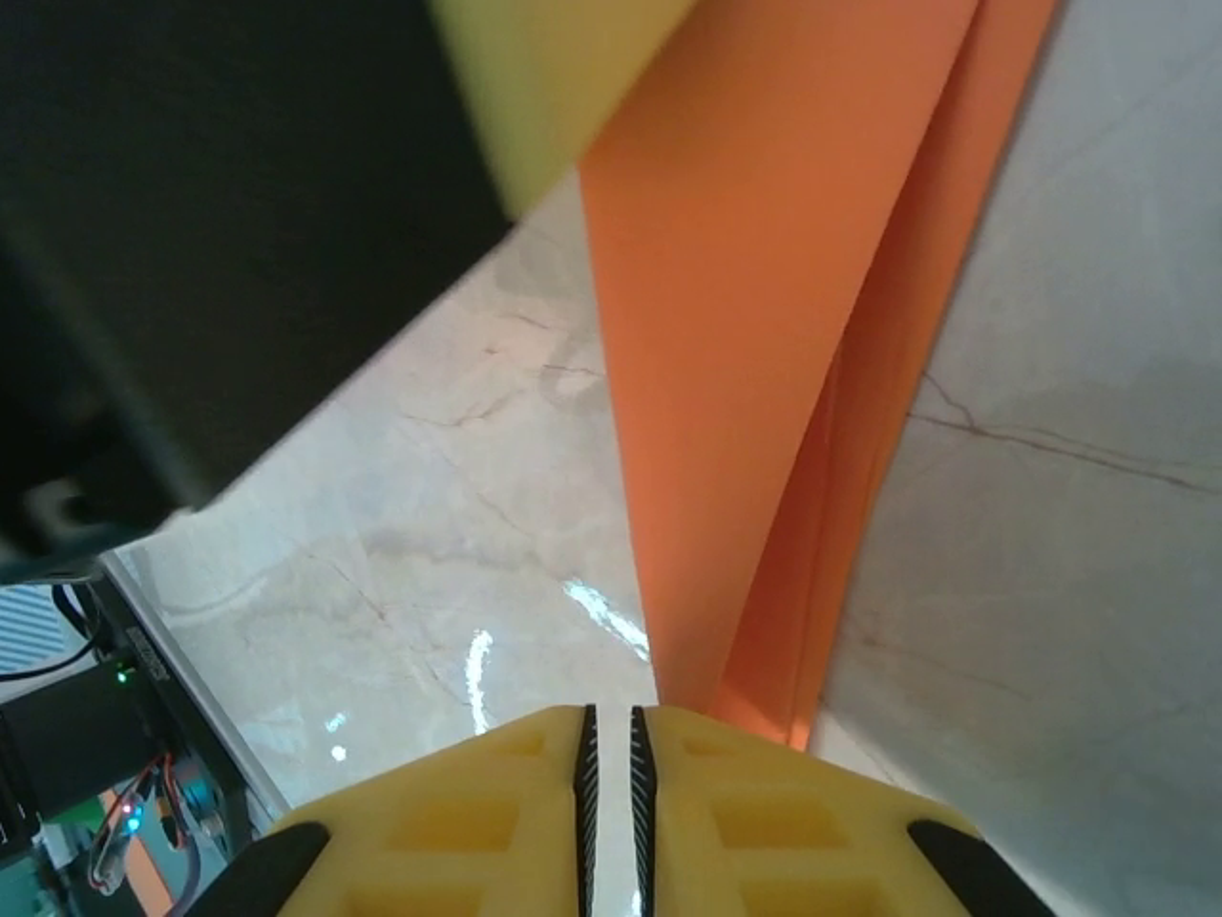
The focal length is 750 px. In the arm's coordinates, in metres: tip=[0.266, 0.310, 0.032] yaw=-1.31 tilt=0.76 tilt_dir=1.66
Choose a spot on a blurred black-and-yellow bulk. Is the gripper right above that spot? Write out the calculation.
Blurred black-and-yellow bulk: at (230, 230)
Spot straight below the gripper: (706, 675)
Offset right in the image ≈ -0.002 m
Offset up in the image ≈ 0.063 m
Image right, in the arm's axes = (cos(yaw), sin(yaw)) = (cos(-1.31), sin(-1.31)) = (0.258, -0.966)
Image up, in the arm's axes = (-sin(yaw), cos(yaw)) = (0.966, 0.258)
Move = offset right × image right + offset up × image up = -0.002 × (0.258, -0.966) + 0.063 × (0.966, 0.258) = (0.060, 0.018) m
Target = tip + move = (0.266, 0.310) + (0.060, 0.018) = (0.326, 0.328) m
Distance to move = √(0.060² + 0.018²) = 0.063 m
Lined up (within 0.02 m)? 0.063 ≥ 0.02, so no
